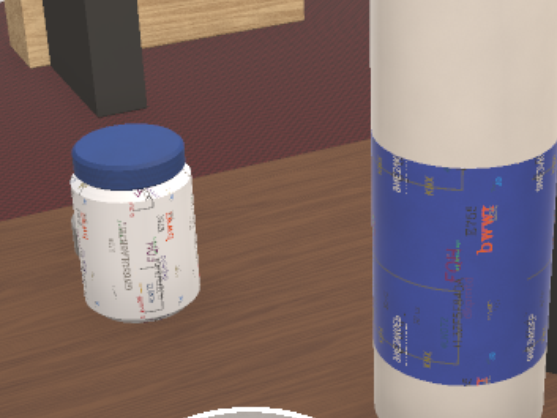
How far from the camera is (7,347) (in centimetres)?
76.3

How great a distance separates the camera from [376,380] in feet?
2.229

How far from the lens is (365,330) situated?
29.96 inches

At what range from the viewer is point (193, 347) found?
2.472 ft

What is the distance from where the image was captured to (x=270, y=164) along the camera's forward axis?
965mm

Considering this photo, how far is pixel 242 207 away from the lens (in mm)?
907

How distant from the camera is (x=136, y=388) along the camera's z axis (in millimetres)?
720

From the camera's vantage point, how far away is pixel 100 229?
2.462ft
